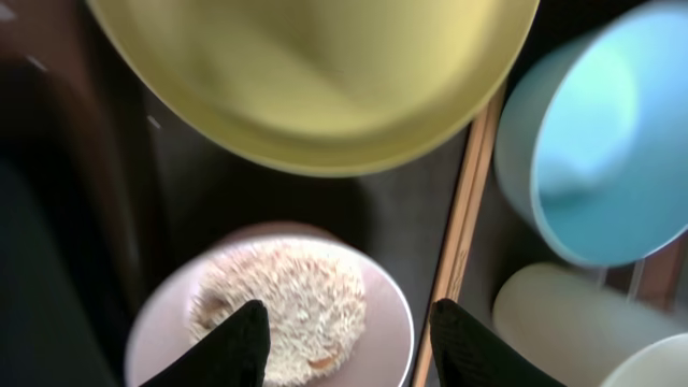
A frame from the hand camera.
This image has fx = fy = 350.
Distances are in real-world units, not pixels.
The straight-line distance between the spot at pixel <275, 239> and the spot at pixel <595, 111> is 19.7 centimeters.
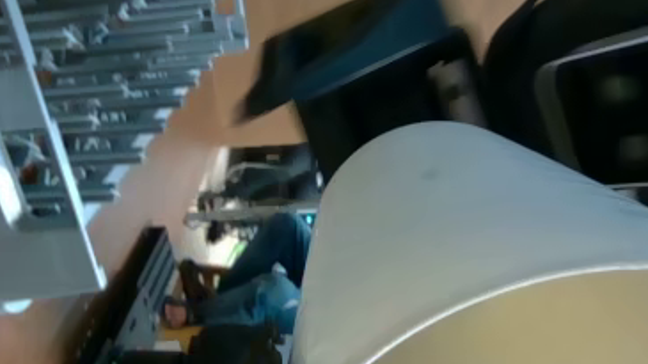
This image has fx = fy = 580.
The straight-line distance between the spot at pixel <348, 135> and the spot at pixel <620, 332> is 11.9 centimeters.
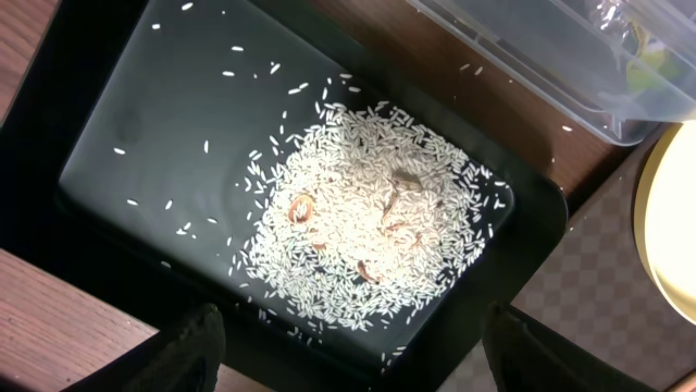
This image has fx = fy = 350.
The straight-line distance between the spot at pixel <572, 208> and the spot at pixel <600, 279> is 5.7 centimeters.
